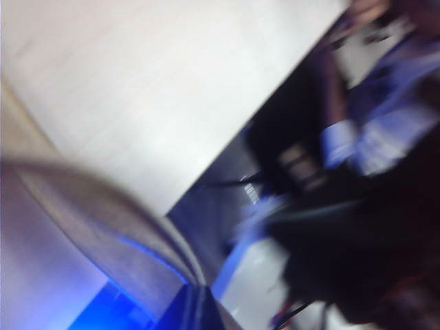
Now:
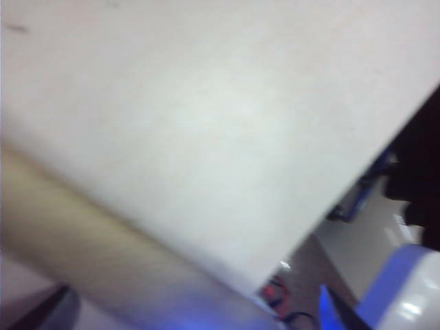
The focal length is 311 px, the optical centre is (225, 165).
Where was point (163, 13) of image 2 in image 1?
[122, 65]
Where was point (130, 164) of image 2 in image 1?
[109, 128]
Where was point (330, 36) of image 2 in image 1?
[197, 82]
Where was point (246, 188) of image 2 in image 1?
[163, 147]
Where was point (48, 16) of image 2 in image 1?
[76, 62]
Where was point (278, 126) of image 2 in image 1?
[177, 120]
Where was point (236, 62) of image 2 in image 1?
[154, 88]
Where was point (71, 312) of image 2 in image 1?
on the gripper
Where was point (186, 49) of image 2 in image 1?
[132, 81]
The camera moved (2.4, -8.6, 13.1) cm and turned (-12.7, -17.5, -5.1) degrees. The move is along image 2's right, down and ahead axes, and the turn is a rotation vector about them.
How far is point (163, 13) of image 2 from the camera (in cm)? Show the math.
Same point in image 1: (122, 65)
Lens distortion: small
With the camera's turn undone = (122, 65) rotated by (12.7, 17.5, 5.1) degrees = (228, -16)
Parallax in x = 228 - 163 = 65 px
Pixels from centre = 228 - 225 = 3 px
Depth = (focal length * move right - pixels from centre * move ahead) / parallax = (311 * 2.4 - 3 * 13.1) / 65 = (746.4 - 39.3) / 65 = 707.1 / 65 = 10.9 cm
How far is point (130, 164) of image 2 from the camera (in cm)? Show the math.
Same point in image 1: (109, 128)
Lens distortion: small
With the camera's turn undone = (109, 128) rotated by (12.7, 17.5, 5.1) degrees = (213, 53)
Parallax in y = 53 - 164 = -111 px
Pixels from centre = 53 - 165 = -112 px
Depth = (focal length * move down - pixels from centre * move ahead) / parallax = (311 * (-8.6) - (-112) * 13.1) / (-111) = (-2674.6 - (-1467.2)) / (-111) = -1207.4 / (-111) = 10.9 cm
